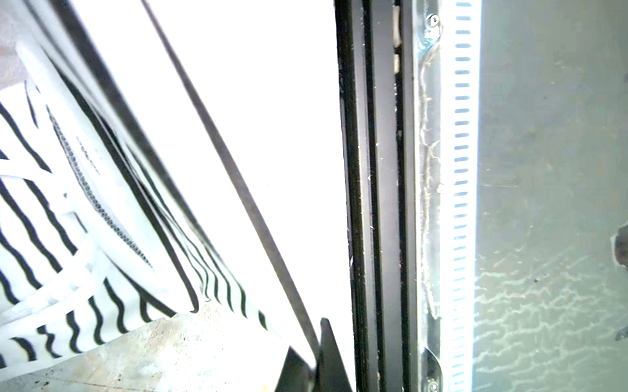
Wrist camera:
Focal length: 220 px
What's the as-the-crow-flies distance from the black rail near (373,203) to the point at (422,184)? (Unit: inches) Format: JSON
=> {"estimate_in": 2.1}
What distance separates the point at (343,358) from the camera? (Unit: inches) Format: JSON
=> {"estimate_in": 9.2}
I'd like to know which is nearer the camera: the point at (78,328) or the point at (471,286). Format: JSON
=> {"estimate": "point at (78,328)"}
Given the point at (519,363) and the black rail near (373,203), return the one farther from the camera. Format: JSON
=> {"estimate": "point at (519,363)"}
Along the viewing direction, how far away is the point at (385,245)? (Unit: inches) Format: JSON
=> {"estimate_in": 8.9}
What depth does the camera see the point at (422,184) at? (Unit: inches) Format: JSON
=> {"estimate_in": 8.7}
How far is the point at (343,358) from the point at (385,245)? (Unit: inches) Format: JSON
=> {"estimate_in": 4.7}
